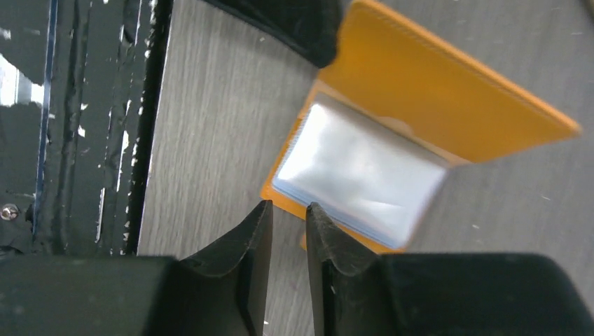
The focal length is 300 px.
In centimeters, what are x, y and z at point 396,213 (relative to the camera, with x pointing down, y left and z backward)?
(2.7, -6.8, -19.9)

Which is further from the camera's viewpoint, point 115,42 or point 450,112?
point 115,42

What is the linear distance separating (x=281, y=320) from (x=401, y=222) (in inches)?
4.35

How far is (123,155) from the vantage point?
0.651 feet

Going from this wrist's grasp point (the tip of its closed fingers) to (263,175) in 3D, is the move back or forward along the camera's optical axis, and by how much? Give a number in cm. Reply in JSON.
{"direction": "forward", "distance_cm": 5.2}

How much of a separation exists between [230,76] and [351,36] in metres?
0.090

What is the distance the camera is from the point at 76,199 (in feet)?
0.663

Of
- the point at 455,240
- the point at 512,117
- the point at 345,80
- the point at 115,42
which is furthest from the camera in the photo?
the point at 455,240

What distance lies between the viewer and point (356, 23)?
4.87 inches

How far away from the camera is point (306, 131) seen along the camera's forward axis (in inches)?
7.54

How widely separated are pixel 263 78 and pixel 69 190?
0.150 meters

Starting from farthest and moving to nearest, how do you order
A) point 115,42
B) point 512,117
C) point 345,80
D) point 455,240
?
1. point 455,240
2. point 115,42
3. point 345,80
4. point 512,117

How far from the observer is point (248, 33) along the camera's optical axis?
0.188 m

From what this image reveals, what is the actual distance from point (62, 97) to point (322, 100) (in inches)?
6.53

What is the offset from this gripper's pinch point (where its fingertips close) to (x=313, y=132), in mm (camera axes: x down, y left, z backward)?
(-43, -16, -42)

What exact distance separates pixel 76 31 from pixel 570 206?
34.4cm

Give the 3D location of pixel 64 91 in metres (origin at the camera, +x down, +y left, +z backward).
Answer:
(-0.051, 0.146, -0.191)

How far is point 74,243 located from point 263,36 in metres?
0.189

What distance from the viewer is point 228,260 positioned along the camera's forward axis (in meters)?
0.077

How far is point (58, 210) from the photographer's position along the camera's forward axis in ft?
0.665

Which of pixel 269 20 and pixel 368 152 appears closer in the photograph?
pixel 269 20

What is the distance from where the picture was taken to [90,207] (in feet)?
0.667

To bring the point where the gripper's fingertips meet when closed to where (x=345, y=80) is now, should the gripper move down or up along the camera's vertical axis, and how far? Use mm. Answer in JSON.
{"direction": "up", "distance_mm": 66}

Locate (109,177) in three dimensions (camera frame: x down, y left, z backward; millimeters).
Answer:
(4, 123, -201)

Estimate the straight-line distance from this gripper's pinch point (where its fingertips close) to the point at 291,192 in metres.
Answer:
0.051

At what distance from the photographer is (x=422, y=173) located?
196mm

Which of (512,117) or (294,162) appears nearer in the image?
(512,117)
